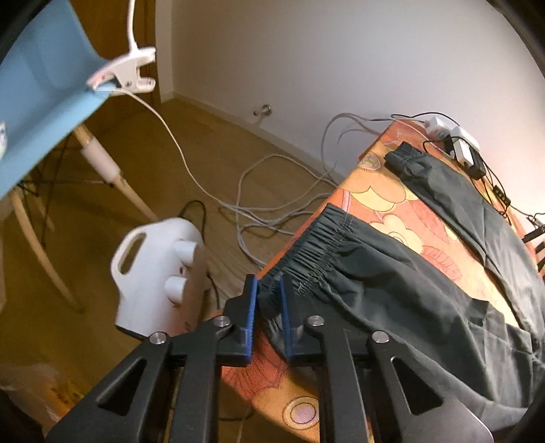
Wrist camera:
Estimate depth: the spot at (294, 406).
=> About 8.6 cm.
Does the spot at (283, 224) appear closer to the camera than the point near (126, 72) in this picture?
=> No.
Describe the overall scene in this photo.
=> A dark grey garment with a ribbed edge lies on a table covered with an orange floral cloth, with black gripper fingers reaching toward it. White and black cables trail across the table and the brown floor, where a white plastic object with a handle sits. A light blue chair with wooden legs is on the left, and a pale wall is behind.
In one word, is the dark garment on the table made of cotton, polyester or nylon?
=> Unknown
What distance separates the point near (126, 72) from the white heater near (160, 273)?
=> About 27.6 cm.
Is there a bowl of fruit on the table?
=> No, there isn't.
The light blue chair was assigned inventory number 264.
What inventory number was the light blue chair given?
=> Number 264
